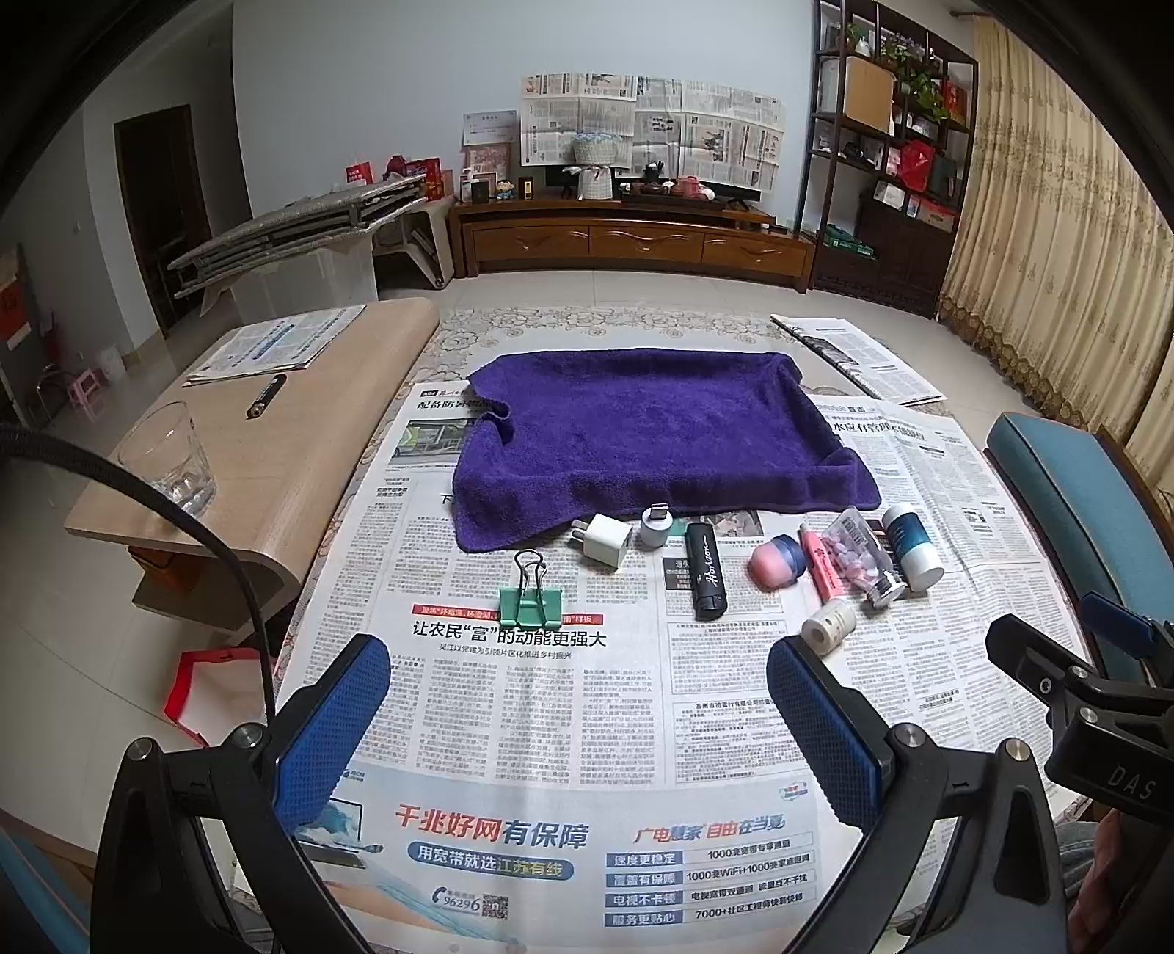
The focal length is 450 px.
A curtain drawn across the picture starting from the right side would cover which first, the small white jar @ (828, 626) or the pen @ (266, 397)?
=> the small white jar
After the wrist spins the camera half a turn around its viewing axis, where would the pink tube @ (820, 566) be relative to the pen @ (266, 397): right or left?
=> left
If the image were displayed upside down on a monitor, which of the pen @ (266, 397) or the white charger plug @ (607, 541) would a viewer see further down the screen?
=> the pen
Of the white-and-blue bottle @ (912, 547) or the small white adapter @ (655, 525), which one would someone be wrong to call the one on the right in this photo?
=> the small white adapter
If a curtain were drawn across the photo starting from the left edge, would the pink-and-blue case @ (775, 560) be hidden before the centre is?
=> no
